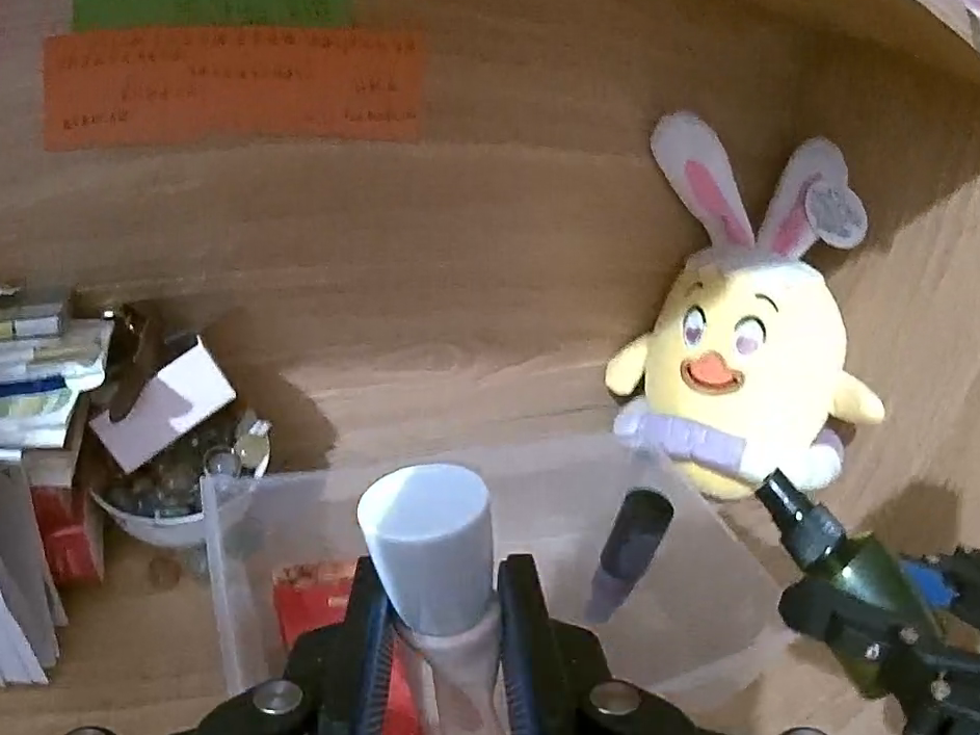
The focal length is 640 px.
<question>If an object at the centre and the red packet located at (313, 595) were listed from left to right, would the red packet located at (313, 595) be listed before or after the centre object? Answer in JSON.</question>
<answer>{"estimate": "before"}</answer>
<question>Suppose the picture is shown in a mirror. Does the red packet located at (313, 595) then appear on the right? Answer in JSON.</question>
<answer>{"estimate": "yes"}</answer>
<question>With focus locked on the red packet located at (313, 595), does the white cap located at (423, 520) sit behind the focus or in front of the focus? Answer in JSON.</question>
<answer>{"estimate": "in front of the focus"}</answer>
